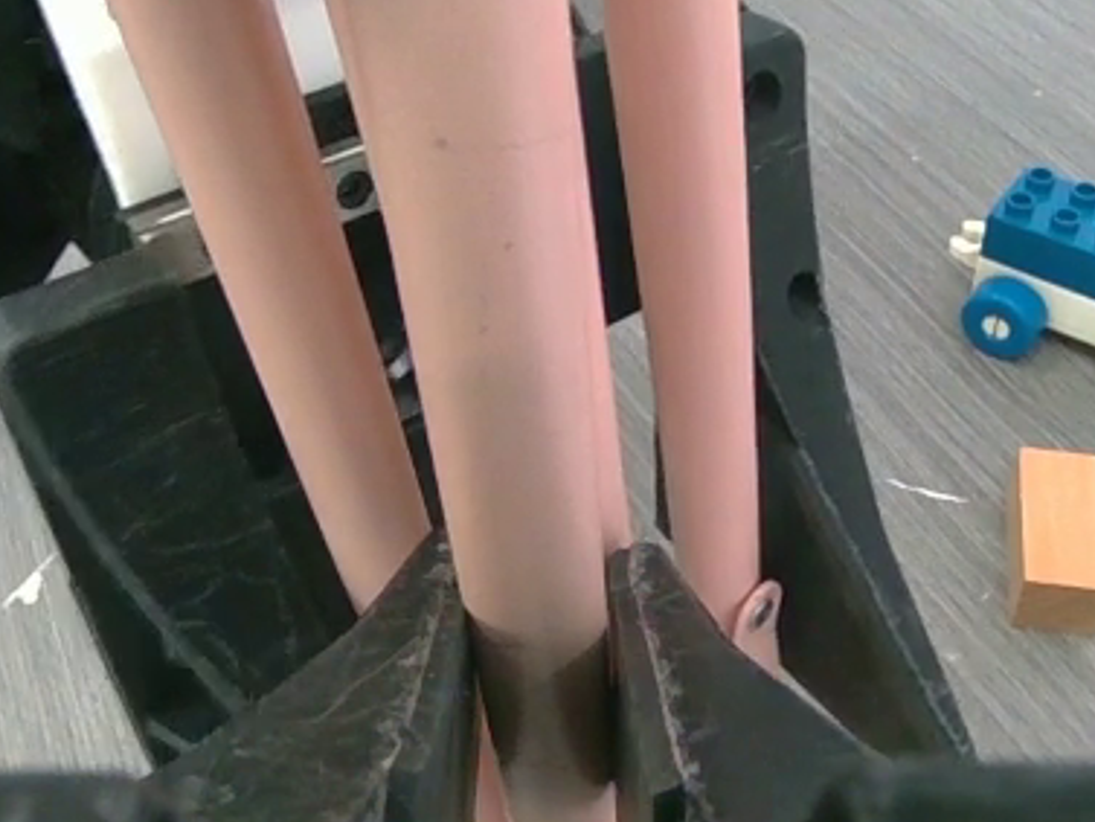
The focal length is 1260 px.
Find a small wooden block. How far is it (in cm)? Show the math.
Position in the image: (1061, 591)
Endpoints: (1060, 630), (1065, 450)
Size in pixels = sqrt((1065 - 1060)**2 + (630 - 450)**2) = 180 px
Physical size ~ 5.4 cm
Depth = focal length * physical size / size in pixels = 1260 * 5.4 / 180 = 37.8 cm
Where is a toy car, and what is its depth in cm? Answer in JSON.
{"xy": [1079, 254], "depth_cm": 41.0}
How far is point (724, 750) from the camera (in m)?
0.085
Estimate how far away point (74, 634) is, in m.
0.394
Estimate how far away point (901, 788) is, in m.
0.036
